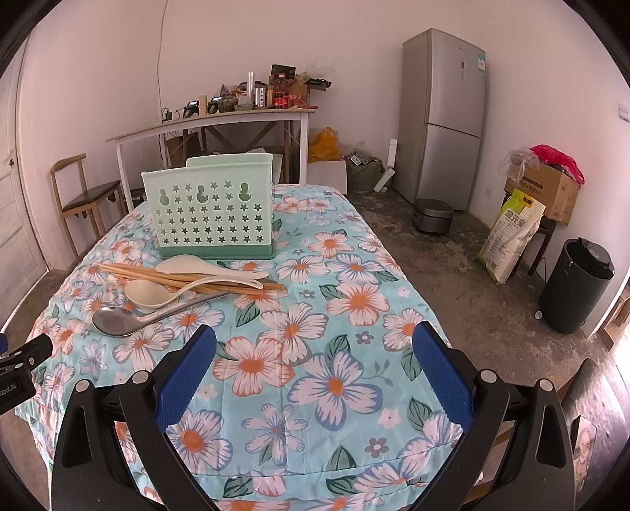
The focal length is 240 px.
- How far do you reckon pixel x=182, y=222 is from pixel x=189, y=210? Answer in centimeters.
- Approximately 2.4 centimeters.
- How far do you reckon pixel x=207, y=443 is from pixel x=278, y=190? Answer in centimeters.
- Approximately 50.8 centimeters.
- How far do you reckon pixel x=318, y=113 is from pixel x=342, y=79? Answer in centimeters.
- Approximately 43.3 centimeters.
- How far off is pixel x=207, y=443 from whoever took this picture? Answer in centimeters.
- Somewhere near 12.9 centimeters.
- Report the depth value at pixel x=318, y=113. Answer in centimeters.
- Approximately 199.1 centimeters.
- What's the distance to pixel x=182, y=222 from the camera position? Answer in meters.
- It's 0.310 meters away.
